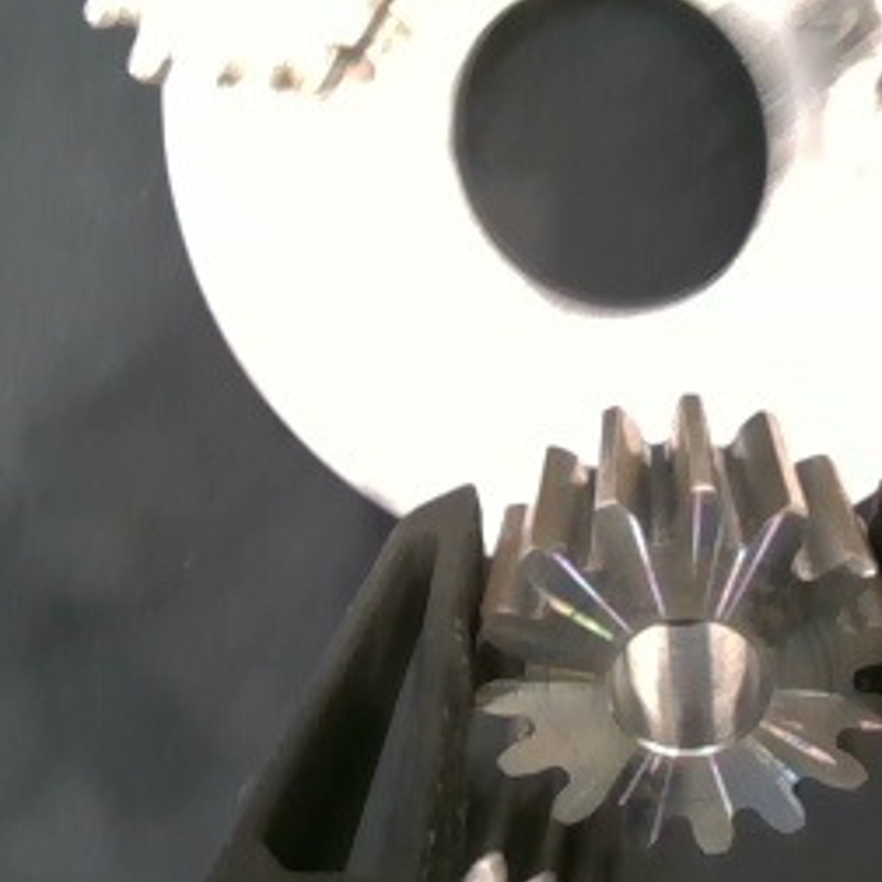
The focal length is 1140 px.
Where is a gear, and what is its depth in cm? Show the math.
Location: (687, 603)
Edge pixels: (492, 580), (875, 661)
Size in the image = sqrt((875 - 492)**2 + (661 - 580)**2) = 391 px
True size ~ 3.6 cm
Depth = focal length * true size / size in the image = 1140 * 3.6 / 391 = 10.5 cm
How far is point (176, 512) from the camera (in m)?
0.212
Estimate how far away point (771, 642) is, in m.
0.105
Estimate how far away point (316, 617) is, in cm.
21.8
